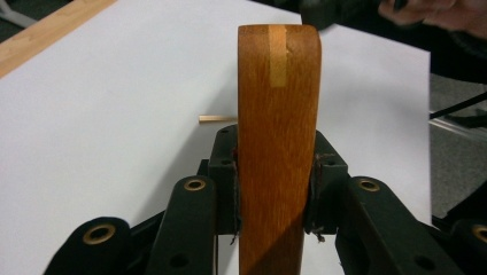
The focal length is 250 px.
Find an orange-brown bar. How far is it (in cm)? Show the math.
Position in the image: (278, 115)
Opposite edges: (238, 149), (314, 150)
Size in the image = √((314 - 238)² + (150 - 149)²) = 76 px
Physical size ≈ 2.3 cm
Distance from the camera = focal length × physical size / size in the image = 250 × 2.3 / 76 = 7.6 cm
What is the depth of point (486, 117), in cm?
114.8
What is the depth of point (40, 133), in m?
0.262
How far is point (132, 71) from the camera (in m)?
0.323
